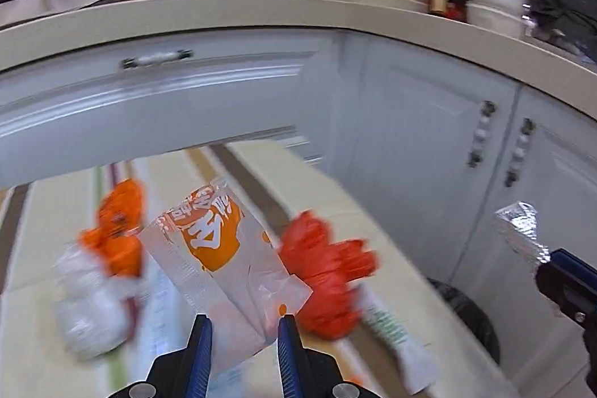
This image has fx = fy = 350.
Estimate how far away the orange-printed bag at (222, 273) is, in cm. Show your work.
True size ≈ 5.9 cm
Edges: (175, 206), (271, 342)
Size in the image = √((271 − 175)² + (342 − 206)²) = 166 px
Depth = focal length × true size ÷ size in the image = 350 × 5.9 ÷ 166 = 12.4 cm
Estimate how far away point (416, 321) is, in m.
0.241
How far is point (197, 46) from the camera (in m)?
0.524
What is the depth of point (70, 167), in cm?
53.6
